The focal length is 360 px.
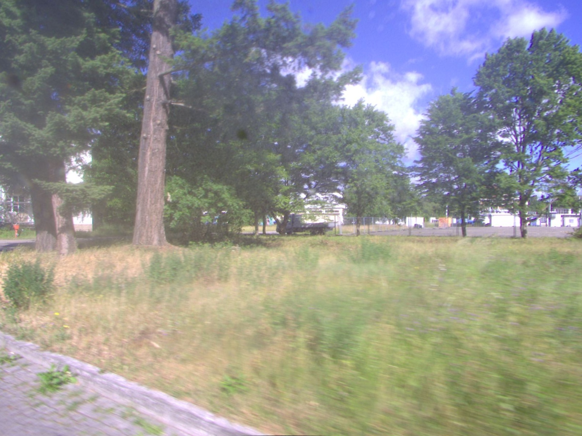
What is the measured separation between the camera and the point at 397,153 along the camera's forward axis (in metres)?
24.4

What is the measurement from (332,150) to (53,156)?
57.1ft

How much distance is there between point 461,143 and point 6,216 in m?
40.6

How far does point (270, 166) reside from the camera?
2421 cm

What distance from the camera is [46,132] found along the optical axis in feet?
29.4

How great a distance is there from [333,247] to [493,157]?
1294 cm

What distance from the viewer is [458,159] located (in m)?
21.2

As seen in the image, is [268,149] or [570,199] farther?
[268,149]

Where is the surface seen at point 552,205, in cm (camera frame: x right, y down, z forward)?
(1362, -61, 1892)

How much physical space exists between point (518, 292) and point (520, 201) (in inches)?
805

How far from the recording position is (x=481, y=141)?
23.2m

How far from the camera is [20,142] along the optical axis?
31.6ft

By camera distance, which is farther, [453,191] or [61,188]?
[453,191]

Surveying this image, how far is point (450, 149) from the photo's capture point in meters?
21.4

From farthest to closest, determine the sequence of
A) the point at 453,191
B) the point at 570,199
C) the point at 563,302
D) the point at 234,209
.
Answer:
the point at 453,191 > the point at 570,199 > the point at 234,209 > the point at 563,302

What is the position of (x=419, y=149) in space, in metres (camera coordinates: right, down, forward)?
(9.05, -4.61, 25.50)

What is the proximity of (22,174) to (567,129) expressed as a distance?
23.2 metres

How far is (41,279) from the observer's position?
5.80 m

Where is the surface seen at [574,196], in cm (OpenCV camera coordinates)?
(1597, -114, 2050)

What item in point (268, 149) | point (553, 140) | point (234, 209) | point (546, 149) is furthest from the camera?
point (268, 149)

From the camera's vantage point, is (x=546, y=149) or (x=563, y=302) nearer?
(x=563, y=302)

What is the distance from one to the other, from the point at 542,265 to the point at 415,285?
5.92 m

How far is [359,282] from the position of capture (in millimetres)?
7035
